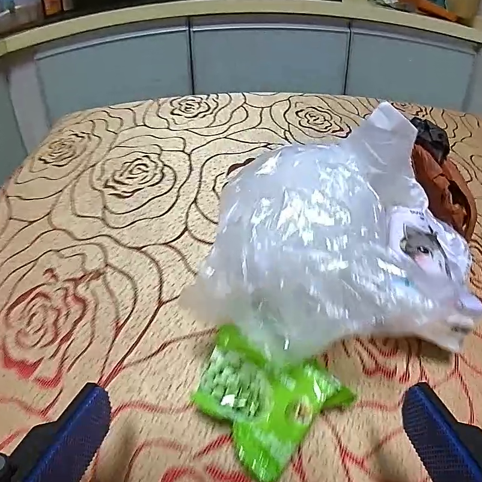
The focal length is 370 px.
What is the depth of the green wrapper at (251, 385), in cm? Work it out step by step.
Real size ≈ 4.8 cm
Edge pixels: (213, 349), (304, 437)
Size in pixels = √((304 - 213)² + (437 - 349)²) = 127 px
Distance from the camera = focal length · real size / size in pixels = 370 · 4.8 / 127 = 14.0 cm
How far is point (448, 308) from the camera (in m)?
0.136
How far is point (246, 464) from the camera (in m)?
0.129
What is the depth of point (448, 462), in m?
0.078
